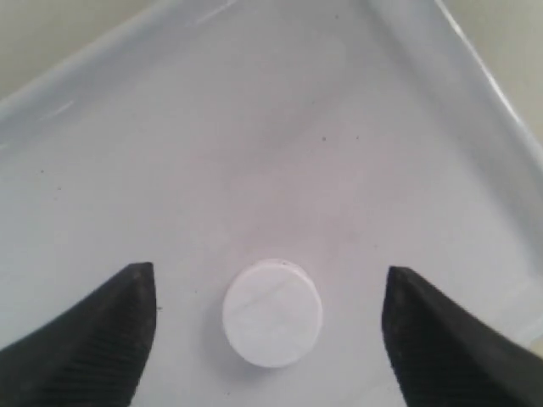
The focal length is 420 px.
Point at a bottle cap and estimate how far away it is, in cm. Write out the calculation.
Position in the image: (272, 312)
Edge pixels: (248, 268), (295, 361)
Apparent size = √((295 - 248)² + (361 - 268)²) = 104 px
Real size ≈ 3.9 cm
Depth = focal length · real size / apparent size = 420 · 3.9 / 104 = 15.8 cm
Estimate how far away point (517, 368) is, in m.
0.07
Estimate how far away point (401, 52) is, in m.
0.17
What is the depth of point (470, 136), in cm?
17.2
